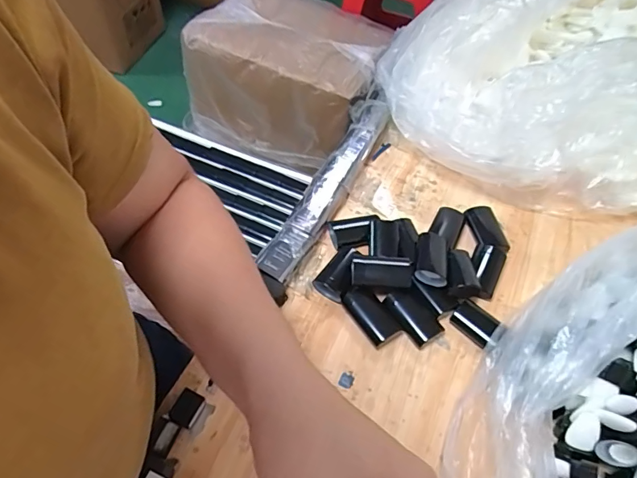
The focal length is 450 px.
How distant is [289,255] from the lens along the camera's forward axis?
46.5cm

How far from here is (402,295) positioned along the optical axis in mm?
455

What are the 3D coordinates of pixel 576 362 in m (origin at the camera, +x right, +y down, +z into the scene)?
(0.206, 0.099, 0.363)

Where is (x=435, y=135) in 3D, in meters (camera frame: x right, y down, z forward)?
(0.137, -0.121, 0.530)

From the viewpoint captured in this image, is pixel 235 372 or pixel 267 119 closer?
pixel 235 372

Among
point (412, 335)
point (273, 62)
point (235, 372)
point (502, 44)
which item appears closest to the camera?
point (235, 372)

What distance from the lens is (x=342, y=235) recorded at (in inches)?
20.09

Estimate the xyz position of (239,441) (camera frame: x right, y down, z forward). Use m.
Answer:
(-0.066, 0.168, 0.378)

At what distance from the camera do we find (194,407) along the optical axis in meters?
0.378

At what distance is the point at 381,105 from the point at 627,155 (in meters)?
0.303

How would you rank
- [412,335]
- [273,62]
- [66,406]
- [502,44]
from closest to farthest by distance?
[66,406]
[412,335]
[502,44]
[273,62]

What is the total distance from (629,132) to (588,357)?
0.289 metres

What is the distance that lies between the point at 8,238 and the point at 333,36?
1262 millimetres

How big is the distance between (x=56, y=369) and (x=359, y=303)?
0.305 m

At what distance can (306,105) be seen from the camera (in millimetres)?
1224

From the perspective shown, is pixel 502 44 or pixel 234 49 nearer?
pixel 502 44

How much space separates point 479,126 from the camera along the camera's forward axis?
1.645 feet

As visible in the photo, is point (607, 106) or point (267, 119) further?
point (267, 119)

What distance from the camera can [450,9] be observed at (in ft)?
2.075

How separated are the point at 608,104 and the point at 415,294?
289 mm

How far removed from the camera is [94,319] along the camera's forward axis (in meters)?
0.198

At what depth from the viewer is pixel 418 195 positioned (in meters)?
0.562

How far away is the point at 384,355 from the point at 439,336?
0.196 ft
